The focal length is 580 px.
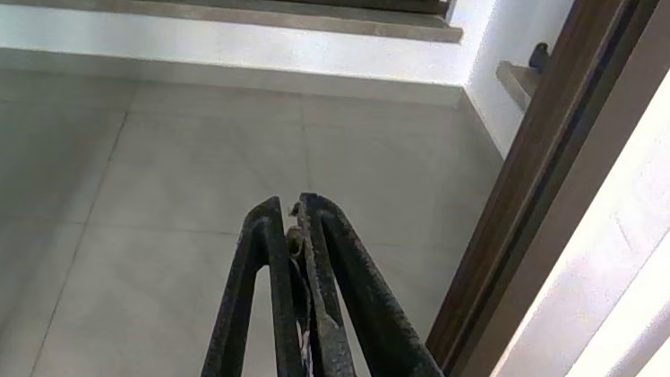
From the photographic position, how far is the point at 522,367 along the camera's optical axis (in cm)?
74.5

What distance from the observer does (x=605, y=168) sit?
21.71 inches

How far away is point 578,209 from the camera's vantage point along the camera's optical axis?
0.592 m

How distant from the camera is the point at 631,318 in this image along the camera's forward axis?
1.869ft

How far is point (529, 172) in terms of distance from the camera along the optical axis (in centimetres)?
65.4

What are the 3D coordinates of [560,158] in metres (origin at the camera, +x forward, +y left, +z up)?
(0.619, -0.221, 0.027)

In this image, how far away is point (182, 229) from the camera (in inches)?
52.70

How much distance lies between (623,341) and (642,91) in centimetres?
23.8

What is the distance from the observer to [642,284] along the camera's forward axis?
0.551 metres

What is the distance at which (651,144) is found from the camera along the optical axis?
51.9 cm

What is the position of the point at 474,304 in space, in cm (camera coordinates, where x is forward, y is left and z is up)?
(78.8, -18.1, -15.4)

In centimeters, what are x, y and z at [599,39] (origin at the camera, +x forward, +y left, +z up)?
(54.2, -22.2, 12.5)

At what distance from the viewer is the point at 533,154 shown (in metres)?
0.643
